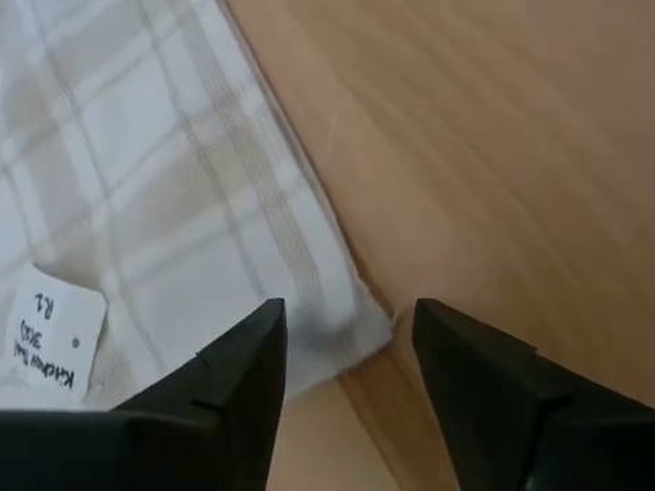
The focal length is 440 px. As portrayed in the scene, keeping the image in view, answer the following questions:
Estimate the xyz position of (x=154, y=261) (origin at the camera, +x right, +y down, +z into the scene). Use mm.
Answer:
(-56, 5, 141)

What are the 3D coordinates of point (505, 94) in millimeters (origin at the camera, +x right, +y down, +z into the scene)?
(46, -39, 115)

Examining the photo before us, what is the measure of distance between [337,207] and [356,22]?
5.6cm

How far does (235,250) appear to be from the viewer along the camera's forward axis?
132 millimetres

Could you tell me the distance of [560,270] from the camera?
105mm

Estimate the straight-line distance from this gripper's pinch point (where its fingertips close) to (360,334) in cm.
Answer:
0.9

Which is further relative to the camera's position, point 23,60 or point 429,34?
point 23,60

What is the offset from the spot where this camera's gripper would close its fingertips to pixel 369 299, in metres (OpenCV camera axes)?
(0.005, -0.006, 0.009)

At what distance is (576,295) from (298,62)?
0.329 ft

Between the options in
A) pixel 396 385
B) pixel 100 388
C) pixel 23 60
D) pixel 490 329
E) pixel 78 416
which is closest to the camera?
pixel 78 416

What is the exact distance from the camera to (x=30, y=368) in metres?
0.152

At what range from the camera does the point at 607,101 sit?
10.7 centimetres

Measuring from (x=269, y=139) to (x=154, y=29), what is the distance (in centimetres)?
6.6

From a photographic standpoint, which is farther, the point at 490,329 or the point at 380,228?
the point at 380,228

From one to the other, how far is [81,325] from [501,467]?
136 millimetres

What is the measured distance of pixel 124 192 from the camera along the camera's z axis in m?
0.149

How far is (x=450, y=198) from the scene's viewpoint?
116 millimetres

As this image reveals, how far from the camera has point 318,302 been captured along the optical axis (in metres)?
0.123

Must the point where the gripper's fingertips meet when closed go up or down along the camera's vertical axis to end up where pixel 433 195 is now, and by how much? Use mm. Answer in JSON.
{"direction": "up", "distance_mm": 33}

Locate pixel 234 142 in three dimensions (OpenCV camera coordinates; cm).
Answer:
(-2.9, -3.2, 13.8)

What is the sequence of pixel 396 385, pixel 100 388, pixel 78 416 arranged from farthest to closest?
pixel 100 388 > pixel 396 385 > pixel 78 416

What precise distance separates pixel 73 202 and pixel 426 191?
124 millimetres

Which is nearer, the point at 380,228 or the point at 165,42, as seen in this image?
the point at 380,228

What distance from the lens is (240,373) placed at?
0.222 feet

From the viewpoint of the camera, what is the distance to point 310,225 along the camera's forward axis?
12.6 centimetres

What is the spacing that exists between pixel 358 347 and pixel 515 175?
0.194ft

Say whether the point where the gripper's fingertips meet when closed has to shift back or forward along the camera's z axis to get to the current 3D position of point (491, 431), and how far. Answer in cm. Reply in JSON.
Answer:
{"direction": "back", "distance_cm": 3.6}
